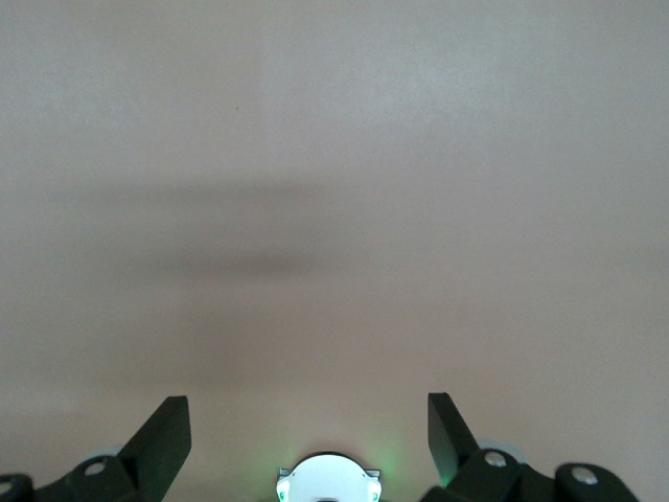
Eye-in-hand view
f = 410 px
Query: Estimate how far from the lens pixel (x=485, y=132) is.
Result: 55.5 centimeters
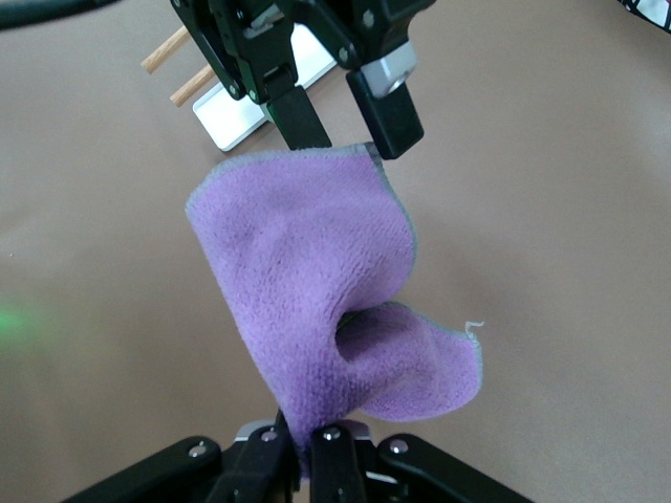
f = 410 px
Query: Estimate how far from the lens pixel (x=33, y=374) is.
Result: 54.8 centimeters
